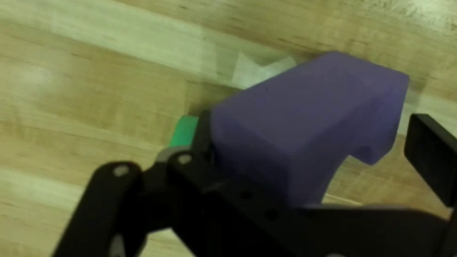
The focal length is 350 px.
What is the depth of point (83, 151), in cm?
21.3
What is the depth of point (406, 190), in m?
0.200
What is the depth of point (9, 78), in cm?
19.4
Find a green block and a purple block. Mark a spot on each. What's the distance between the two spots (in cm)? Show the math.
Green block: pixel (184, 132), depth ≈ 17.5 cm
Purple block: pixel (315, 116), depth ≈ 11.8 cm
Offset in the image plane ≈ 5.7 cm
Depth offset = 17.5 - 11.8 = 5.7 cm
Distance = sqrt(offset in the image plane^2 + depth offset^2) = sqrt(5.7^2 + 5.7^2) = 8.1 cm
